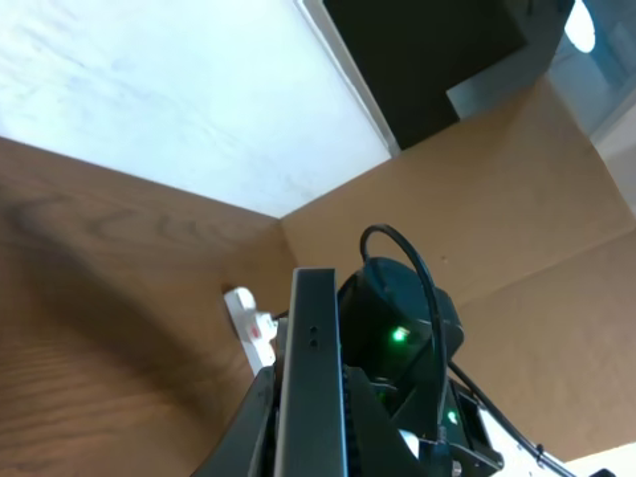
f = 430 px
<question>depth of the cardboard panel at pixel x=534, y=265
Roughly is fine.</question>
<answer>96 centimetres</answer>
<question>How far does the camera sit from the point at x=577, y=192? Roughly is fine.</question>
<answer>94 centimetres</answer>
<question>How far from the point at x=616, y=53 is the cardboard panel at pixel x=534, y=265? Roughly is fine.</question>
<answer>252 centimetres</answer>
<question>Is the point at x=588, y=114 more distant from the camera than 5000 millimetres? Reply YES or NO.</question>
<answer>NO</answer>
